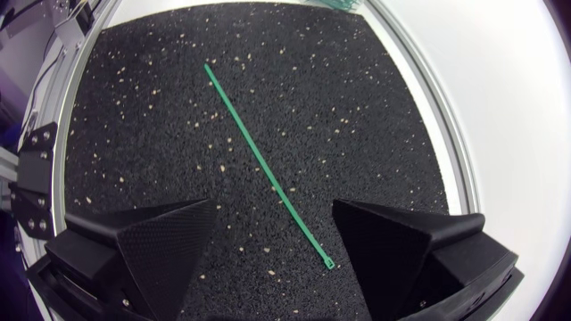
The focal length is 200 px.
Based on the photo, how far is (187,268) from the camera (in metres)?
0.076

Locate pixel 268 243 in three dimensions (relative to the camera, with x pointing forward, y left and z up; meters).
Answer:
(0.195, 0.008, -0.097)

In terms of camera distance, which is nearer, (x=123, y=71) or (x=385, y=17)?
(x=123, y=71)

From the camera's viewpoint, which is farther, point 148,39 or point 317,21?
point 317,21

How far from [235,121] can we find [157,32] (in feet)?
0.733

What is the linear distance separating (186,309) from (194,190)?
0.450ft

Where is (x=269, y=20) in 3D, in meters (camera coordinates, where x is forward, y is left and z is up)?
(0.303, 0.013, 0.229)

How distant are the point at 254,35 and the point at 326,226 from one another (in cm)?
29.1

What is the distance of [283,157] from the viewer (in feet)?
0.748

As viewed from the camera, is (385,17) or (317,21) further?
(385,17)

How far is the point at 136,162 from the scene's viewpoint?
19.0 cm

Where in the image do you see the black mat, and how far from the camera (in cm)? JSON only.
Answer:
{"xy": [357, 107], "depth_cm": 27.5}

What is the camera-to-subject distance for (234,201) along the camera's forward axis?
7.95 inches

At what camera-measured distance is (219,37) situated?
268mm

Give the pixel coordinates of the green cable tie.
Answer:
(260, 155)

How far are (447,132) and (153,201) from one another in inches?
20.75

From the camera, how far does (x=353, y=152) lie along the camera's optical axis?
249 millimetres

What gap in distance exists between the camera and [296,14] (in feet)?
1.065

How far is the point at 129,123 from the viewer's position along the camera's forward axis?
20.1cm
